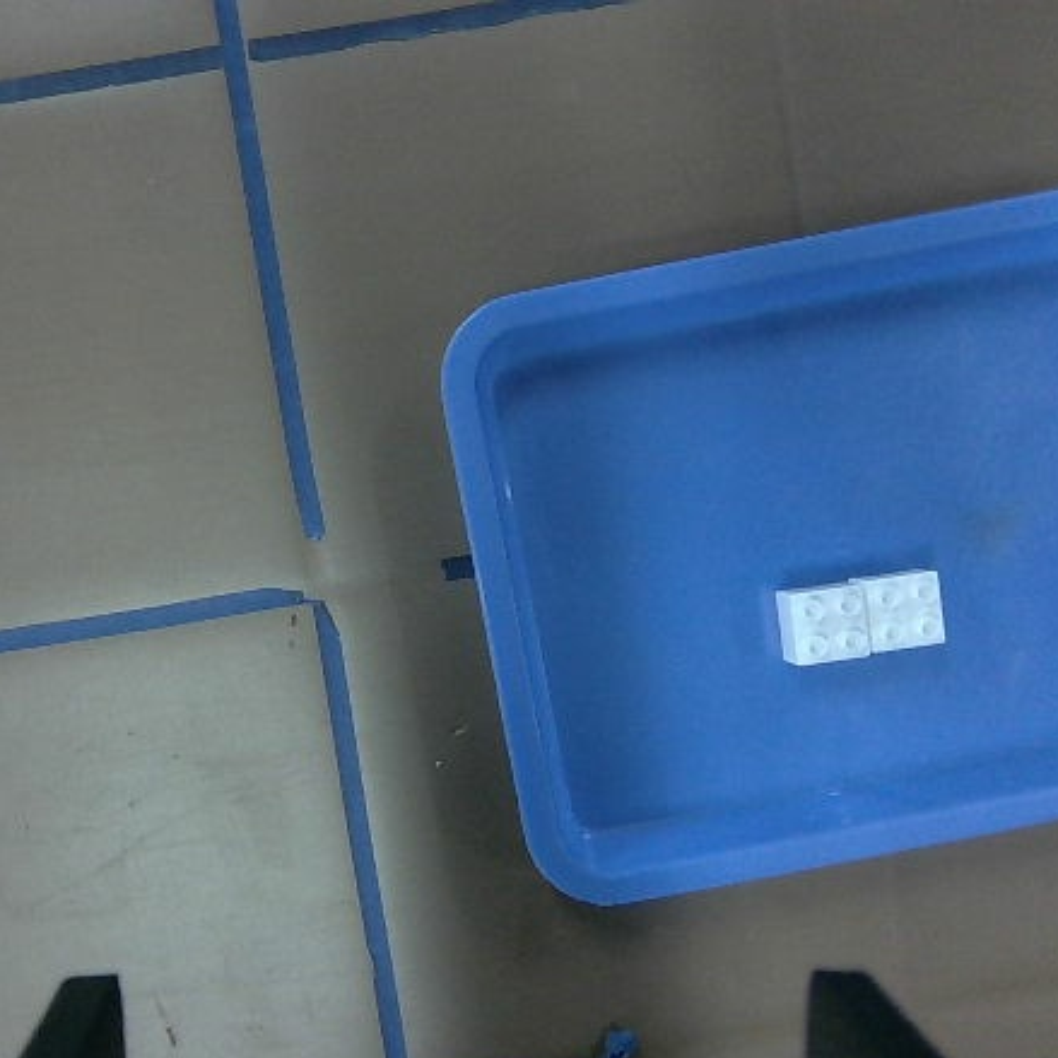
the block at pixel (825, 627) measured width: 4 cm
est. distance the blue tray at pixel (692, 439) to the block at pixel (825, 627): 10 cm
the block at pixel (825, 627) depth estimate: 49 cm
